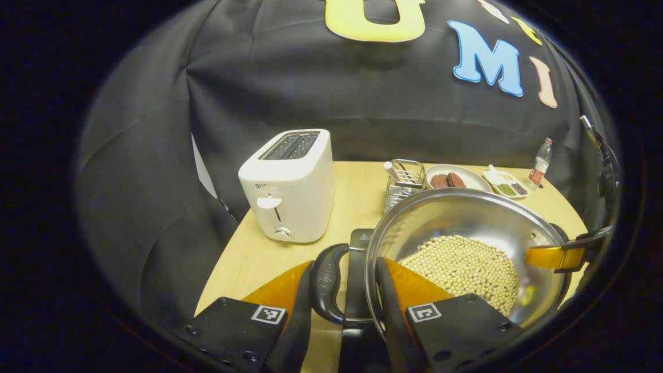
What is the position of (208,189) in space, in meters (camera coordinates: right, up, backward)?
(-0.580, -0.020, -0.719)

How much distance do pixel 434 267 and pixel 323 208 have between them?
0.231 m

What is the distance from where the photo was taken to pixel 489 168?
530 mm

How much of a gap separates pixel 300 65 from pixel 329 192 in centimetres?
43.8

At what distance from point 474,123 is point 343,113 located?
48.2 centimetres

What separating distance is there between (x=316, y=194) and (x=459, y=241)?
24.8 centimetres

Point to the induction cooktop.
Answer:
[361, 281]

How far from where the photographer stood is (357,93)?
48.6 cm

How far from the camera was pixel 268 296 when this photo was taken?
87 mm

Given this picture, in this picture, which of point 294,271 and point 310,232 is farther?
point 310,232

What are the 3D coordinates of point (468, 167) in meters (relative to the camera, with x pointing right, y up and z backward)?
(0.537, 0.084, -0.566)

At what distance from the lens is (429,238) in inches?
8.75

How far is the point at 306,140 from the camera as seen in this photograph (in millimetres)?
386

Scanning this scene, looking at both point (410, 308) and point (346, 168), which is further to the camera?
point (346, 168)

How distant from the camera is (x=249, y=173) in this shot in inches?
10.62

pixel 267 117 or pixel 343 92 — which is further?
pixel 267 117

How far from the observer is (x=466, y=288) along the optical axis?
0.142m

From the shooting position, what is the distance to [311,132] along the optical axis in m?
0.426
